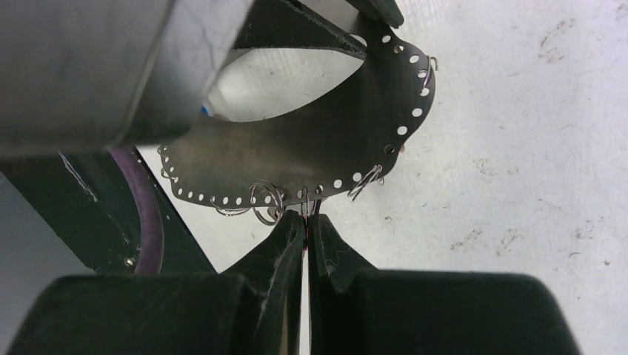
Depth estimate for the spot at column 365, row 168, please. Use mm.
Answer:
approximately 138 mm
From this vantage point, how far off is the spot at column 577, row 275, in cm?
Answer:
approximately 27.3 cm
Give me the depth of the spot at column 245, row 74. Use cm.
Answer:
approximately 22.1 cm
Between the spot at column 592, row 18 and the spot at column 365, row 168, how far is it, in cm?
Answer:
approximately 17.1 cm
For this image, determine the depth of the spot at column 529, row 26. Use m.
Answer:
approximately 0.189 m
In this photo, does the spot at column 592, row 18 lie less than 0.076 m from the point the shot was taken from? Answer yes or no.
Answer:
no
